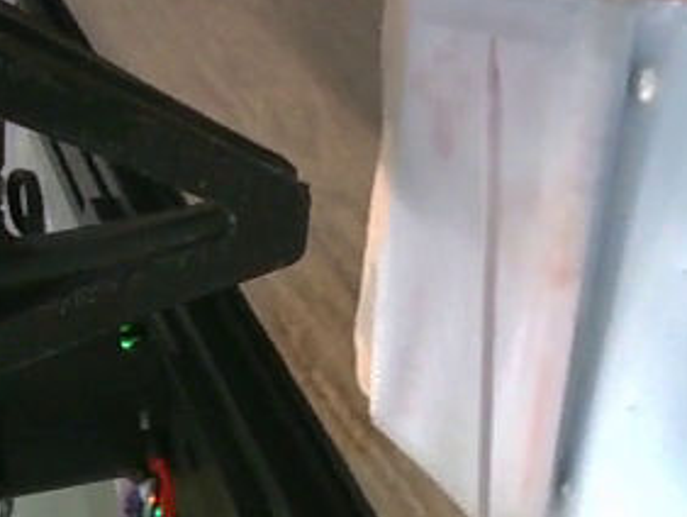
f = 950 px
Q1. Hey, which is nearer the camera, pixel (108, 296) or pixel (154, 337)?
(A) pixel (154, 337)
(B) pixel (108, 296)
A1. (B) pixel (108, 296)

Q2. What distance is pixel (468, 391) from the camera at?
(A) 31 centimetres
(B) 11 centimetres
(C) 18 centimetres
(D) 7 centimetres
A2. (C) 18 centimetres

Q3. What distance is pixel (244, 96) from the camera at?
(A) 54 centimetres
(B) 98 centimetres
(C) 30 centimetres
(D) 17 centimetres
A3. (C) 30 centimetres

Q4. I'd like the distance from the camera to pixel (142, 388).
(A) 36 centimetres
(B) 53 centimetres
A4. (A) 36 centimetres

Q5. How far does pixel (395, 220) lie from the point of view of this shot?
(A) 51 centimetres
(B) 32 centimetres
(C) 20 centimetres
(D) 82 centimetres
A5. (C) 20 centimetres

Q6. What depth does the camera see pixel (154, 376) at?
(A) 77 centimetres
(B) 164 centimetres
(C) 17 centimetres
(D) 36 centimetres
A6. (D) 36 centimetres

